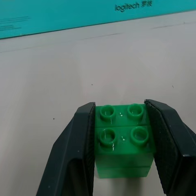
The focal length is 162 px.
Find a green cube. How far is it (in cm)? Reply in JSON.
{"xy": [124, 140], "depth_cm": 8.3}
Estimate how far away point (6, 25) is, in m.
0.198
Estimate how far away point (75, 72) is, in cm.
16.7
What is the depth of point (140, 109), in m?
0.095
